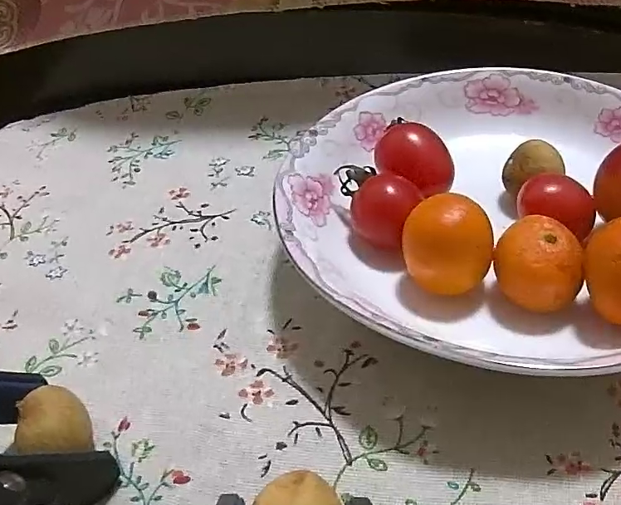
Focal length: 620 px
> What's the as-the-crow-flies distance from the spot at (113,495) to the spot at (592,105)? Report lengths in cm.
roughly 26 centimetres
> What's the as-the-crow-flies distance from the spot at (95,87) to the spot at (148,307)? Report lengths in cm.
roughly 23 centimetres
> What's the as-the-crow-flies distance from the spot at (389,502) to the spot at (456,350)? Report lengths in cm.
roughly 5 centimetres
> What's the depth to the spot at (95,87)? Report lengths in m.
roughly 0.40 metres
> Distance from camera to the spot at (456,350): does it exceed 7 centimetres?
yes
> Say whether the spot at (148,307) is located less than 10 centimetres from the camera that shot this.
no
